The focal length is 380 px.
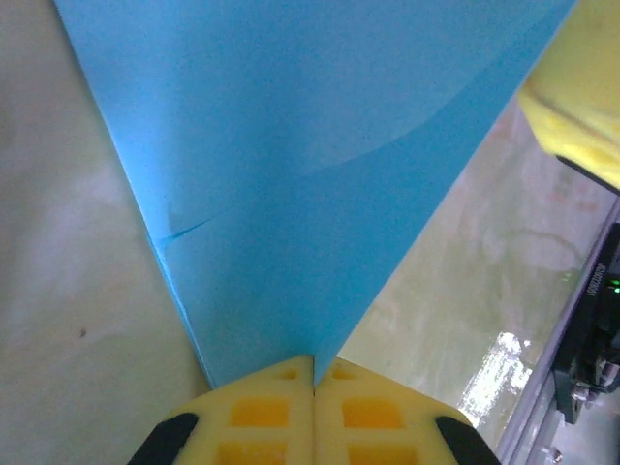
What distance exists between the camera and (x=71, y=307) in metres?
0.06

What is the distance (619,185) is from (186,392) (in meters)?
0.10

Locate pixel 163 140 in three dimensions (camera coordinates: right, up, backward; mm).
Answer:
(-25, 15, -64)

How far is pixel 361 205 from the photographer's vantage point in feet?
0.28

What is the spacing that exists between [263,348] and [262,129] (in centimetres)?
4.6

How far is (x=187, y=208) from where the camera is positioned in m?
0.07

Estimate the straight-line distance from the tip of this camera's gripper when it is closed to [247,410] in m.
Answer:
0.03

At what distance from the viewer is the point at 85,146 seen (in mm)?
61

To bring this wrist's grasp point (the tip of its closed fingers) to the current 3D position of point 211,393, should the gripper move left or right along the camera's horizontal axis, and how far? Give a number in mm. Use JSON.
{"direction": "left", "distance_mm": 20}

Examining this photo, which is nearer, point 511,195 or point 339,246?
point 339,246

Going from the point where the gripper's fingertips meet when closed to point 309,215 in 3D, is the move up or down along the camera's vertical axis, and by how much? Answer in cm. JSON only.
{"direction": "up", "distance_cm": 3.3}

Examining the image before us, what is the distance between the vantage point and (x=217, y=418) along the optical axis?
2.49 inches

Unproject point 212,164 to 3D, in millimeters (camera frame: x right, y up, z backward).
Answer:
(-18, 12, -69)

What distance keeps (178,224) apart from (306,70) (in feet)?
0.12

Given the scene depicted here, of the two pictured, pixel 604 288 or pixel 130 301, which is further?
pixel 604 288

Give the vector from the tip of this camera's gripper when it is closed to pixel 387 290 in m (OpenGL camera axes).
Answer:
(0.024, 0.011, -0.027)

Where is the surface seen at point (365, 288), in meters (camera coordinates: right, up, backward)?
(0.013, -0.013, -0.090)

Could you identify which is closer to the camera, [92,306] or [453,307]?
[92,306]

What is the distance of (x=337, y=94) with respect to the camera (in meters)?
0.07

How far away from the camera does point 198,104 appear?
0.07m

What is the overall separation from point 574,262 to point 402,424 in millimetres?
292

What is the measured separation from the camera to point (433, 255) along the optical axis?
5.50 inches

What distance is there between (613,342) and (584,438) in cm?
14.6

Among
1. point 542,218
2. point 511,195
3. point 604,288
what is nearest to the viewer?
point 511,195

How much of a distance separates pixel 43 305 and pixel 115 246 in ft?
0.04

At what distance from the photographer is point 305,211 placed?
80 mm

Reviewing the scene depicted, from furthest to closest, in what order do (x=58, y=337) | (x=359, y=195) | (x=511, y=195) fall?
(x=511, y=195)
(x=359, y=195)
(x=58, y=337)
